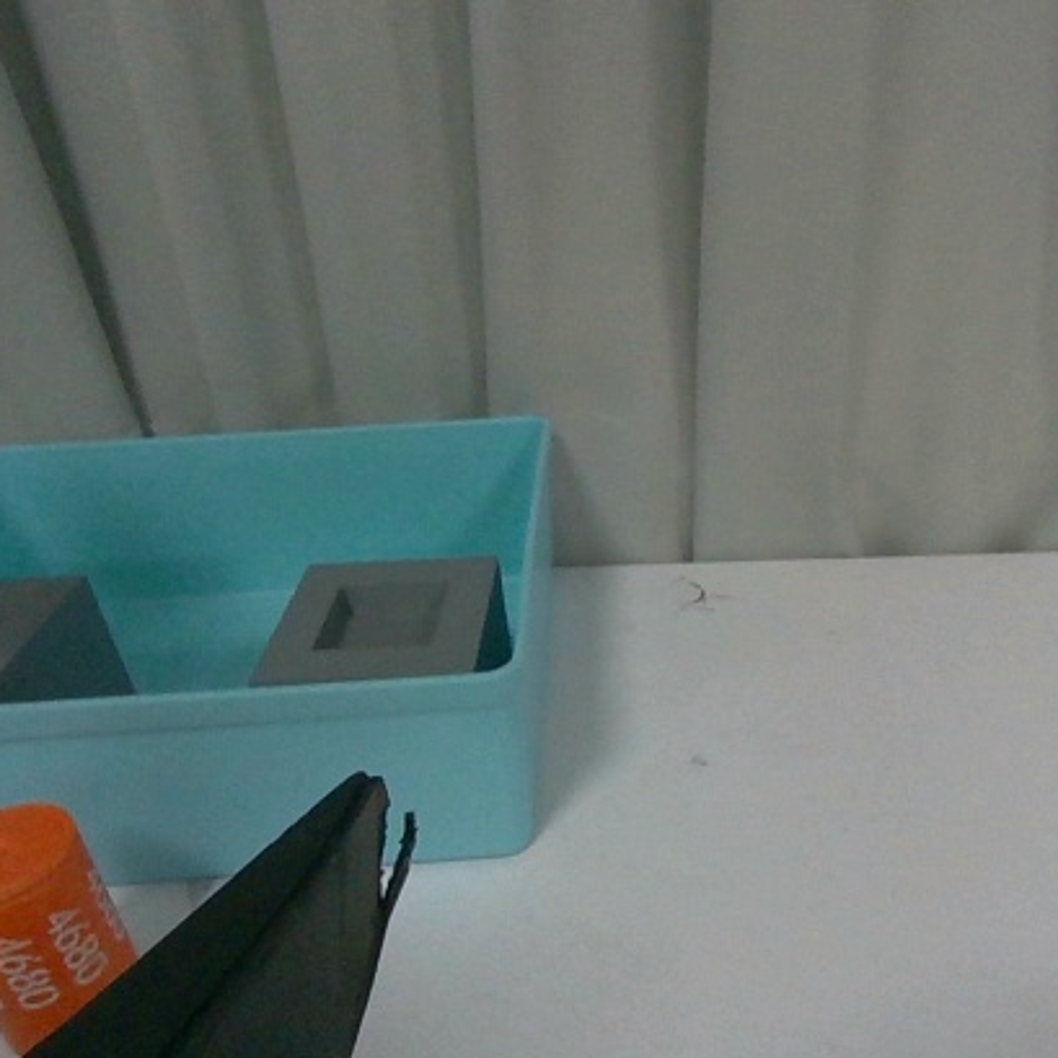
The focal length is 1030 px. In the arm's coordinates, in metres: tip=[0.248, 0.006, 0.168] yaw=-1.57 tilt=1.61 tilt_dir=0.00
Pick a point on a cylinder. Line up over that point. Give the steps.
Cylinder: pixel (19, 922)
Where the gripper would land: below the picture
Offset right in the picture ≈ -0.220 m
Offset up in the picture ≈ 0.150 m
Picture right, in the arm's axes = (cos(yaw), sin(yaw)) = (cos(-1.57), sin(-1.57)) = (0.001, -1.000)
Picture up, in the arm's axes = (-sin(yaw), cos(yaw)) = (1.000, 0.001)
Move = offset right × picture right + offset up × picture up = -0.220 × (0.001, -1.000) + 0.150 × (1.000, 0.001) = (0.150, 0.220) m
Target = tip + move = (0.248, 0.006) + (0.150, 0.220) = (0.398, 0.226) m
Distance to move = √(0.150² + 0.220²) = 0.266 m
Lined up before moving (within 0.02 m)? 0.266 ≥ 0.02, so no
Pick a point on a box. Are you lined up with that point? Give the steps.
Box: pixel (215, 746)
Where the gripper would land: below the picture
Offset right in the picture ≈ -0.184 m
Offset up in the picture ≈ 0.223 m
Picture right, in the arm's axes = (cos(yaw), sin(yaw)) = (cos(-1.57), sin(-1.57)) = (0.001, -1.000)
Picture up, in the arm's axes = (-sin(yaw), cos(yaw)) = (1.000, 0.001)
Move = offset right × picture right + offset up × picture up = -0.184 × (0.001, -1.000) + 0.223 × (1.000, 0.001) = (0.223, 0.184) m
Target = tip + move = (0.248, 0.006) + (0.223, 0.184) = (0.471, 0.190) m
Distance to move = √(0.223² + 0.184²) = 0.289 m
Lined up (within 0.02 m)? 0.289 ≥ 0.02, so no
